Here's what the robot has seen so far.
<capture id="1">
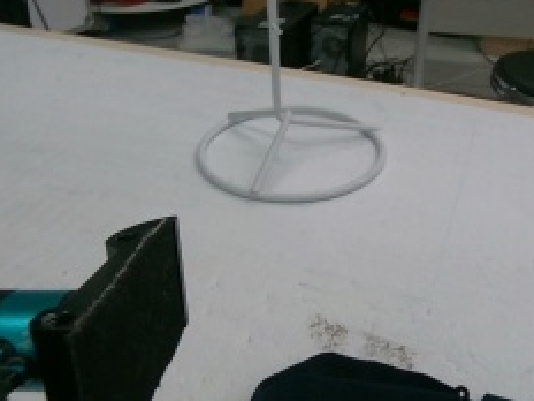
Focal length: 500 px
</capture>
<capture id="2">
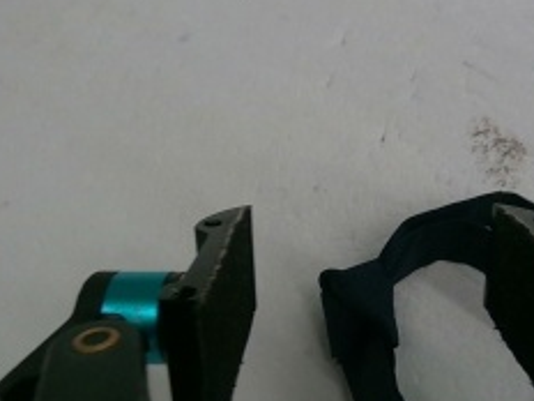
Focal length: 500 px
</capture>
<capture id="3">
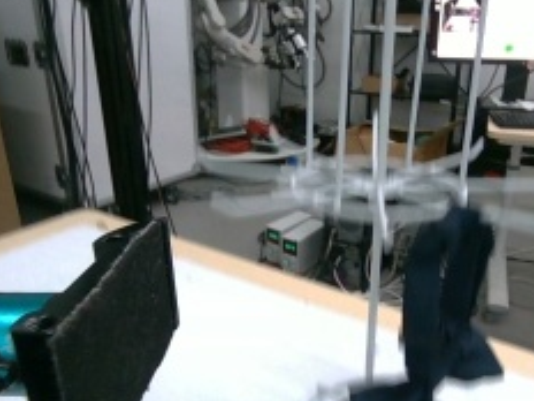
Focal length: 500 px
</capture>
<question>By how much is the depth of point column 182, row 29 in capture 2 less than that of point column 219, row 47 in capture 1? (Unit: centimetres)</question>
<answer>241.0 cm</answer>
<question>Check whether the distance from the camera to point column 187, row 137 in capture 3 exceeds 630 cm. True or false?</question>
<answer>false</answer>
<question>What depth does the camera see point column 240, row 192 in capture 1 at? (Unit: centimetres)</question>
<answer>~32.6 cm</answer>
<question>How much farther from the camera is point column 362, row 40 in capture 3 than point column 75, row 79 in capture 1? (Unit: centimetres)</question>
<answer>284.9 cm</answer>
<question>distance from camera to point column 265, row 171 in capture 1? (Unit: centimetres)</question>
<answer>~32.9 cm</answer>
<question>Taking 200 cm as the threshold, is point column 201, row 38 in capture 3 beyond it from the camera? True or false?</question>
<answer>true</answer>
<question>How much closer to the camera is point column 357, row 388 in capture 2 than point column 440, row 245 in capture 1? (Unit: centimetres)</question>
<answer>15.4 cm</answer>
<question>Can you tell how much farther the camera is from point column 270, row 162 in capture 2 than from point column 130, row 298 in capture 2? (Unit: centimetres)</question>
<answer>~7.9 cm</answer>
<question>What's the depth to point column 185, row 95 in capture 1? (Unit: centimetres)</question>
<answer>~46.6 cm</answer>
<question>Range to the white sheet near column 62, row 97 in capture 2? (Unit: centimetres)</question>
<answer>~17.5 cm</answer>
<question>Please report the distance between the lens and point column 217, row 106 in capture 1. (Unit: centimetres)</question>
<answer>~44.5 cm</answer>
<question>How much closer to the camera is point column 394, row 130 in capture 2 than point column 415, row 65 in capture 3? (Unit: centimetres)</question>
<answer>292.3 cm</answer>
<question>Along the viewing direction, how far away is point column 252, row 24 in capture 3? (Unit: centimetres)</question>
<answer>~300.6 cm</answer>
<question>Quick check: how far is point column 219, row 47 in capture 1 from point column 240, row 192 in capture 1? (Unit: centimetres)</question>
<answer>~240.4 cm</answer>
